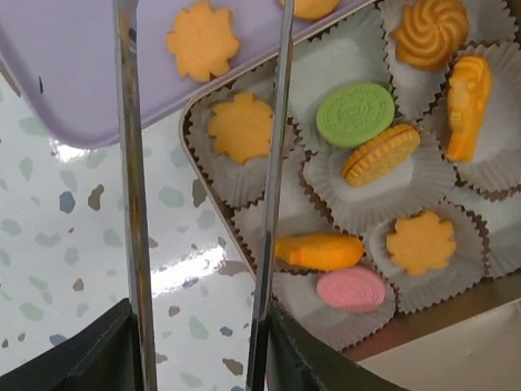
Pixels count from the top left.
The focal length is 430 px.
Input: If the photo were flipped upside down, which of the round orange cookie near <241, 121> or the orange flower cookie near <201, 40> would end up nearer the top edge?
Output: the round orange cookie
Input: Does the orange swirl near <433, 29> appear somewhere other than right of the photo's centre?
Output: no
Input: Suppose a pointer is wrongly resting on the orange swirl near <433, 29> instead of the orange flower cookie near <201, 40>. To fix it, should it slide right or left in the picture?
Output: left
